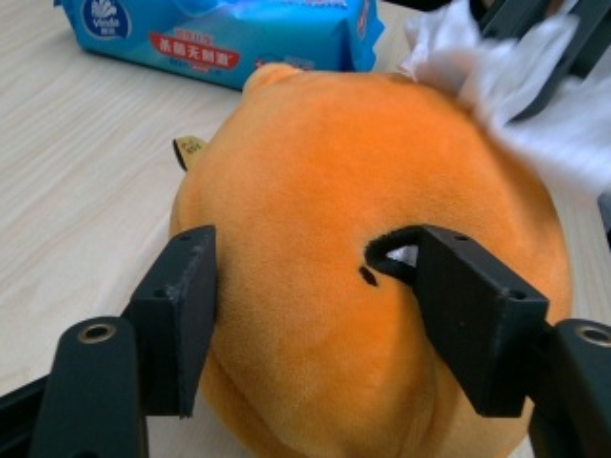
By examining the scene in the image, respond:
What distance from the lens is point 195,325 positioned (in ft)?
0.256

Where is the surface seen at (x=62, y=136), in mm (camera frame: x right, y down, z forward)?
(-139, -53, 227)

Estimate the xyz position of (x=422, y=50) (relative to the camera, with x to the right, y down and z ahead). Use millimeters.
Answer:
(31, -47, 110)

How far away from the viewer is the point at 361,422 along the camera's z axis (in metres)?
0.090

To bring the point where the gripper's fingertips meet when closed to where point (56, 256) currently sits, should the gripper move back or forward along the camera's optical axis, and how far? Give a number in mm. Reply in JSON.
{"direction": "forward", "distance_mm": 63}

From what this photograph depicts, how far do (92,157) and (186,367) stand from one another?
18.9cm

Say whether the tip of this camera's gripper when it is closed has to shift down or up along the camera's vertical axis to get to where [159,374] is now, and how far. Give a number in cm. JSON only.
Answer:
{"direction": "down", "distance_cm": 1.7}

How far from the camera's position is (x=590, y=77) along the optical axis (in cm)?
12.4

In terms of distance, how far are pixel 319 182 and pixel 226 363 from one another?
48mm

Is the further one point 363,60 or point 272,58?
point 363,60

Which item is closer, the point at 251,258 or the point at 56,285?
the point at 251,258

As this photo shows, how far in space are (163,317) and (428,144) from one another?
0.232 ft

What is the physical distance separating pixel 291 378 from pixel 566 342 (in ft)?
0.178

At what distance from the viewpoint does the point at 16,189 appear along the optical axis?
0.197m

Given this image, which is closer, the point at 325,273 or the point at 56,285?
the point at 325,273

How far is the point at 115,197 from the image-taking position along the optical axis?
20.5 cm

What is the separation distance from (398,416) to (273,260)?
0.138 ft

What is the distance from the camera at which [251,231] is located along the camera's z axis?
0.096 metres

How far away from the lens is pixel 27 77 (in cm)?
25.8

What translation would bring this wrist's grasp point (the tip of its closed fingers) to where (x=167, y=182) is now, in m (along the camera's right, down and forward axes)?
(-0.077, -0.033, 0.104)

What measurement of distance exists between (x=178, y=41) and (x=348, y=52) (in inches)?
4.24

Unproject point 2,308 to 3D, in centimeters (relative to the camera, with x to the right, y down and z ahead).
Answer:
(-12.1, 3.2, 15.8)

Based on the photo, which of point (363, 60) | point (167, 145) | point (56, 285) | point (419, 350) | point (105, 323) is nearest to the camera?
point (105, 323)

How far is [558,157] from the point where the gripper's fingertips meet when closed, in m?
0.070

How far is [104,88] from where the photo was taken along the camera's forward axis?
10.34 inches

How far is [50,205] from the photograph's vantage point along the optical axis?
7.66 inches

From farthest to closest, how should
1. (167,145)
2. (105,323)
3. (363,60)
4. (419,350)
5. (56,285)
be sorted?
(363,60)
(167,145)
(56,285)
(419,350)
(105,323)
